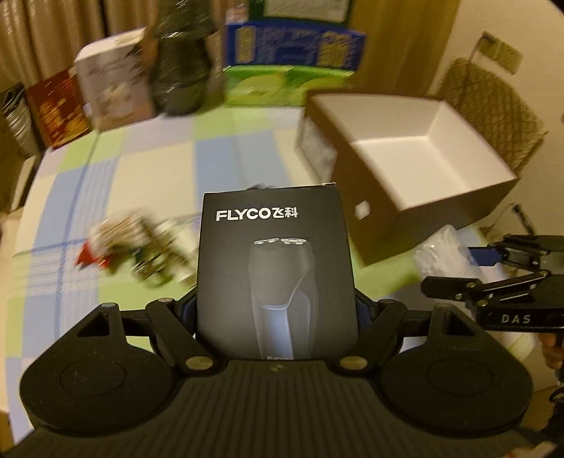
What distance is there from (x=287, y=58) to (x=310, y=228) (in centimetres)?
44.9

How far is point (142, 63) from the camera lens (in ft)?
1.211

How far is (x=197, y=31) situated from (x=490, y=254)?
1.753ft

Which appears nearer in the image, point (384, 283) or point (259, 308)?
point (259, 308)

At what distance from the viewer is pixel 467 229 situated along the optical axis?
37.3 centimetres

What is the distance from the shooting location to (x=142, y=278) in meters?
0.280

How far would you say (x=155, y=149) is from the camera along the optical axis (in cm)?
42.2

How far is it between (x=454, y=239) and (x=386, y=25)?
2.416 ft

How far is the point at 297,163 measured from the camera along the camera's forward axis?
0.425 m

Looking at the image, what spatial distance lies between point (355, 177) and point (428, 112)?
1.126 feet

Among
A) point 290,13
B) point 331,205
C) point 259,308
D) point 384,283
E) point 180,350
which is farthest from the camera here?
point 290,13

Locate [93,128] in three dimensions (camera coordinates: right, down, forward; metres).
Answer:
(-0.405, -0.211, 0.450)

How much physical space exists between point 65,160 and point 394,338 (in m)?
0.583

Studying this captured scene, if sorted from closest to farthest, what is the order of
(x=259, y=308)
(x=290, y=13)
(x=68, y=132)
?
(x=259, y=308)
(x=290, y=13)
(x=68, y=132)

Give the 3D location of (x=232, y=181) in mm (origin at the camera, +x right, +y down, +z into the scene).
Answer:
(-67, -63, 388)

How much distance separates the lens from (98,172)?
1.242 feet

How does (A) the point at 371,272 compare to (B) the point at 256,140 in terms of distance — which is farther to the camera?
(B) the point at 256,140

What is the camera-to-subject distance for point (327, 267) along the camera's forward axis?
0.394 feet

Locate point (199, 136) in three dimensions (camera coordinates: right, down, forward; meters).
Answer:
(-0.140, -0.159, 0.449)

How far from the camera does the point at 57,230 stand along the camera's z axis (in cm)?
30.4

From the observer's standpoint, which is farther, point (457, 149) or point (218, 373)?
point (457, 149)

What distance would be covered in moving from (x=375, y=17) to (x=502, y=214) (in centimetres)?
64.6

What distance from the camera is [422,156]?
479 millimetres
